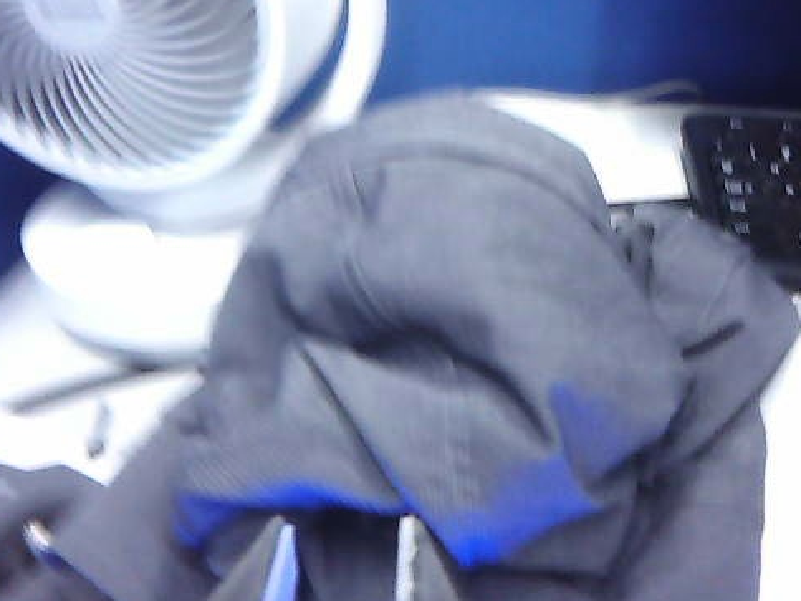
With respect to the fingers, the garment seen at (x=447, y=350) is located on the right.
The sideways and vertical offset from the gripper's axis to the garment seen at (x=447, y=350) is 2 cm right and 6 cm down.
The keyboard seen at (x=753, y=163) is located 42 cm from the end effector's fingertips.
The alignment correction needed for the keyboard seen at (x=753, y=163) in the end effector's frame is 21 cm right and 11 cm down.
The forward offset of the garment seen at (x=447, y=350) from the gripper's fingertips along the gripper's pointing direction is 11 cm.
